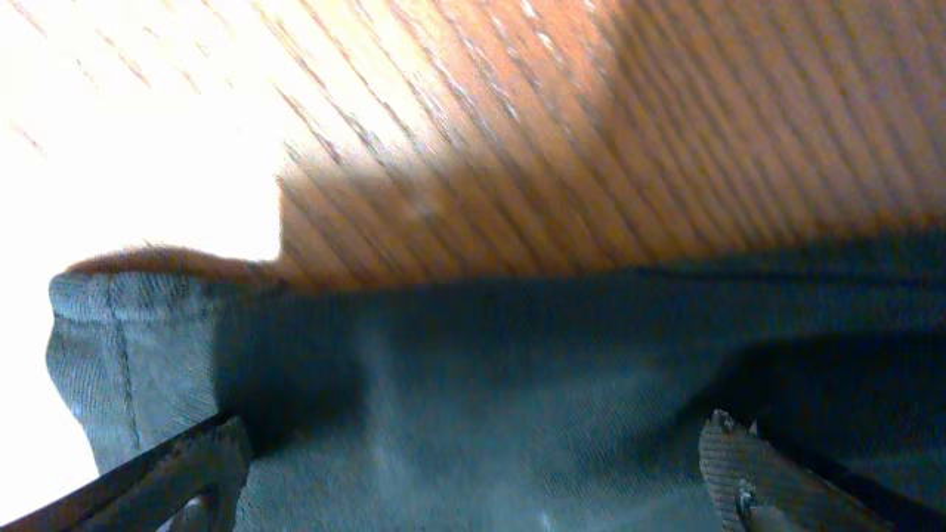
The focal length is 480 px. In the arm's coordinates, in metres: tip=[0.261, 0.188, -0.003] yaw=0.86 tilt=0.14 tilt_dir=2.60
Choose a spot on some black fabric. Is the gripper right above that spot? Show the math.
Black fabric: at (488, 405)
Spot straight below the gripper: (472, 420)
Gap right in the picture ~ 0.002 m
Gap up in the picture ~ 0.003 m
Picture right, in the arm's axes = (cos(yaw), sin(yaw)) = (cos(0.86), sin(0.86)) = (0.652, 0.758)
Picture up, in the arm's axes = (-sin(yaw), cos(yaw)) = (-0.758, 0.652)
Move = gap right * picture right + gap up * picture up = 0.002 * (0.652, 0.758) + 0.003 * (-0.758, 0.652) = (-0.001, 0.003) m
Target = tip + move = (0.261, 0.188) + (-0.001, 0.003) = (0.260, 0.191) m
Length of the move = sqrt((-0.001)**2 + 0.003**2) = 0.003 m
Lined up (within 0.02 m)? 0.003 < 0.02, so yes
